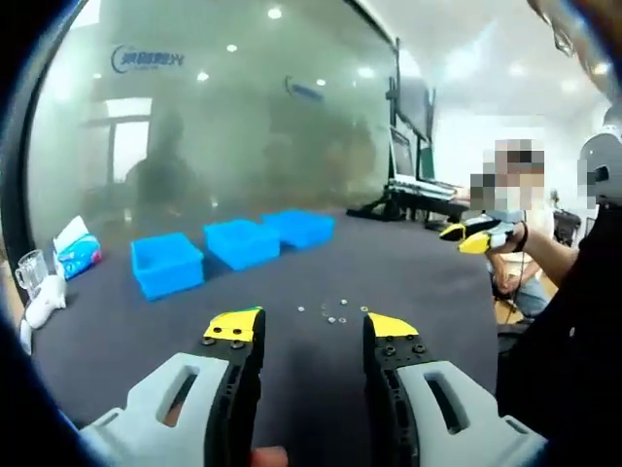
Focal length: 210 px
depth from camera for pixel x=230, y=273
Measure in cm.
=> About 33.4 centimeters
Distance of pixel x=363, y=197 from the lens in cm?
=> About 122.7 centimeters
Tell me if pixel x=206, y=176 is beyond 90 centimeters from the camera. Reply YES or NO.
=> NO
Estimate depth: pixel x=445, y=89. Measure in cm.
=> About 134.4 centimeters
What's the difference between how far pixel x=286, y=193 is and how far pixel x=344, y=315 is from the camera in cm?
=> About 52.8 centimeters
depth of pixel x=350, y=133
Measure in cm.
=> About 100.2 centimeters
